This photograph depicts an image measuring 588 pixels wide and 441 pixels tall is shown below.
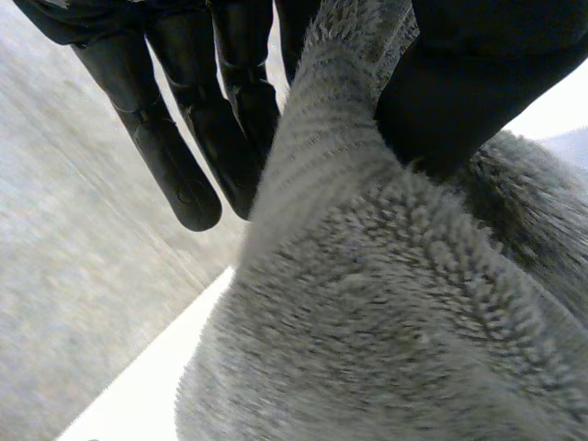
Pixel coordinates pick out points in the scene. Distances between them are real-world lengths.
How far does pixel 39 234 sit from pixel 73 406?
0.291 metres

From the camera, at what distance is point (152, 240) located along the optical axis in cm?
65.6

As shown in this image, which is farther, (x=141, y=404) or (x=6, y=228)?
(x=6, y=228)

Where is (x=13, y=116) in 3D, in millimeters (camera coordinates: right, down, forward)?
(-449, -172, 570)

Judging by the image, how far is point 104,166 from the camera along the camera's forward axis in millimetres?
625

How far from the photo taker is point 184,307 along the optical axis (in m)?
0.677

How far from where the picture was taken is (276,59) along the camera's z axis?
768 millimetres

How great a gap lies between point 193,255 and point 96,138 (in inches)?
10.51

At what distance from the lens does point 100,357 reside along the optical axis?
61.4 centimetres

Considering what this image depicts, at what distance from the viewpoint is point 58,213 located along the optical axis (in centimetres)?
59.3

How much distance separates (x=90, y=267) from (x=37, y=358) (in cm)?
16.1

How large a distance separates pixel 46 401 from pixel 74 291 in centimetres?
17.9

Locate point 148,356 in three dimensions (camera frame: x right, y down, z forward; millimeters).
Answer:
(-244, 222, 597)

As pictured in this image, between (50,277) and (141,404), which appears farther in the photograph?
(50,277)

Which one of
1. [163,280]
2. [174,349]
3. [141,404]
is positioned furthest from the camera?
[163,280]

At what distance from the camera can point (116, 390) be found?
0.571 m

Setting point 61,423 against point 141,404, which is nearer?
point 141,404

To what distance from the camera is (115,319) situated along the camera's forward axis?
62.5 centimetres

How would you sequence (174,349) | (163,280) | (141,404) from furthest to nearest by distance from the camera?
(163,280) > (174,349) > (141,404)

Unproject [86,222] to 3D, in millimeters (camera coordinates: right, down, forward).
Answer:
(-355, -1, 611)

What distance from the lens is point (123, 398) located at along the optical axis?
0.514m

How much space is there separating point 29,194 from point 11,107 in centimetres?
13.9

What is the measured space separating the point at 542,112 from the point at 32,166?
28.07 inches
